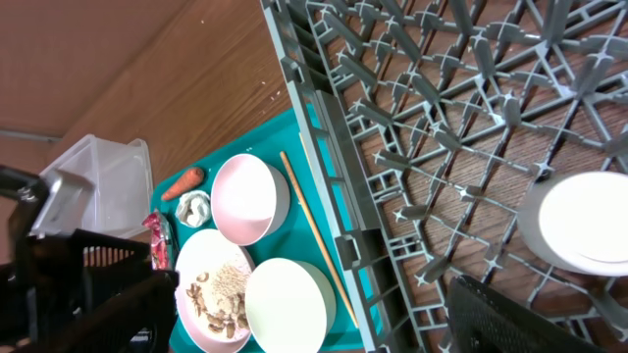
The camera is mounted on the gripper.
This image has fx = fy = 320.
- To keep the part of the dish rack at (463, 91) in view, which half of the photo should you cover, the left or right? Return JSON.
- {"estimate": "left"}
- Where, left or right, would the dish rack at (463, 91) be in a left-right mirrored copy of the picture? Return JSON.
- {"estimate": "left"}
